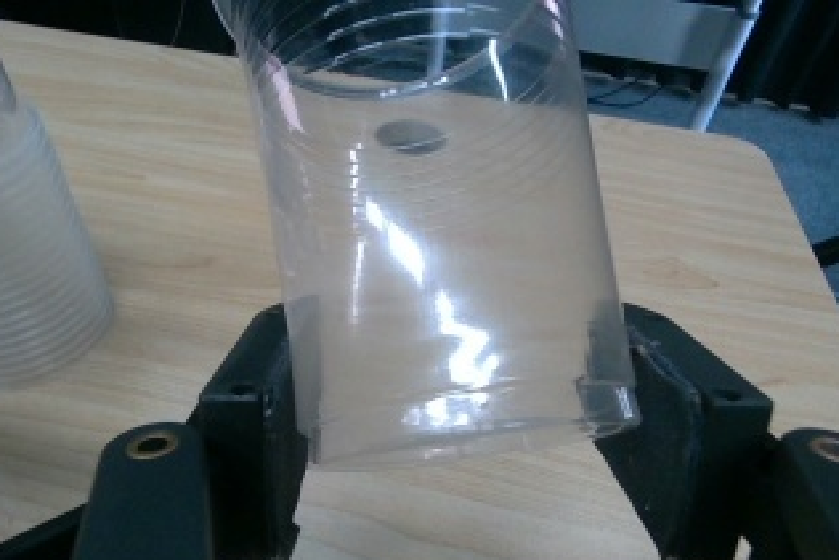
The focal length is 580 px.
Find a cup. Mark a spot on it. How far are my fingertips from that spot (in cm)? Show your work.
Where the fingertips would meet: at (442, 351), depth ≈ 11.2 cm
Cup: at (457, 338), depth ≈ 7.3 cm
Ahead = object depth − fingertip depth = 7.3 − 11.2 = -3.9 cm
Right of the fingertips ≈ -0.1 cm
Down from the fingertips ≈ -0.4 cm
Distance = √(ahead² + right² + down²) = √((-3.9)² + (-0.1)² + (-0.4)²) = 3.9 cm
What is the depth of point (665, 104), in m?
1.868
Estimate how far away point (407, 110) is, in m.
0.075
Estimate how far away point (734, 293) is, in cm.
30.1
